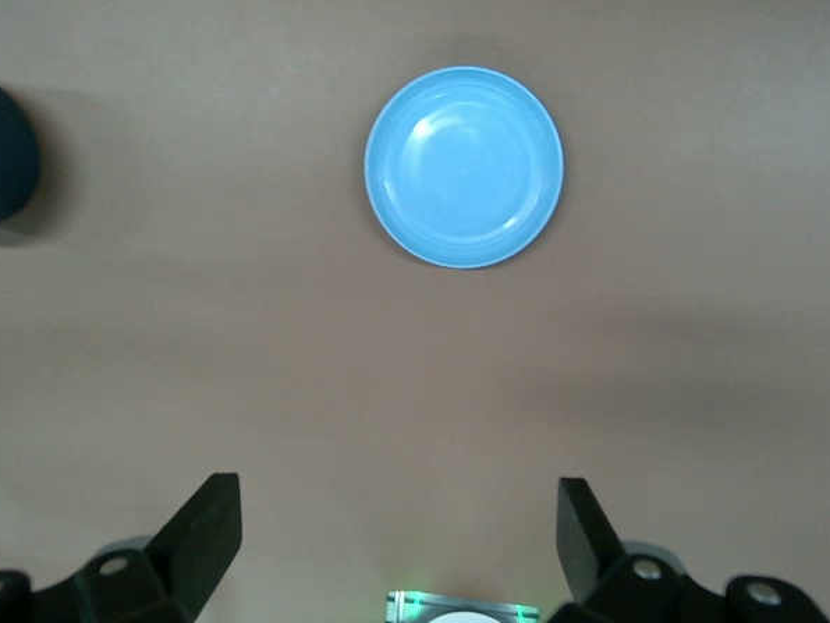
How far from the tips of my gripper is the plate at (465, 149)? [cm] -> Roughly 44.8 cm
